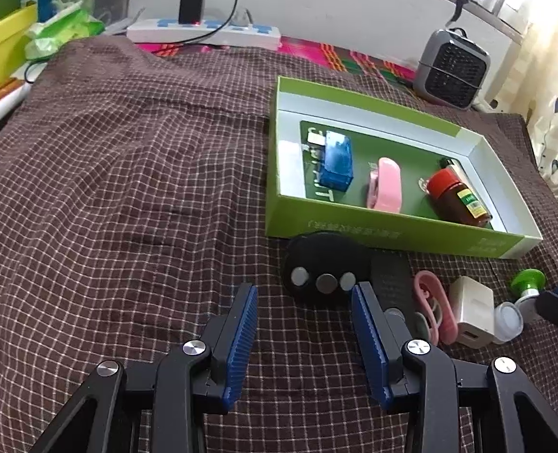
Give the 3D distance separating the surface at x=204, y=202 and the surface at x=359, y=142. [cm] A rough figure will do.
15 cm

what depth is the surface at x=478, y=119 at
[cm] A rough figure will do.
40 cm

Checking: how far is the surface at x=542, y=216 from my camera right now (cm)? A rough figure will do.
27 cm

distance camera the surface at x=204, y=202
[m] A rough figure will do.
0.19 m

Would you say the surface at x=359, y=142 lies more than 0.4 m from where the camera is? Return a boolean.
False

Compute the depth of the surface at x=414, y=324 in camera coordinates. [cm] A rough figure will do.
14 cm

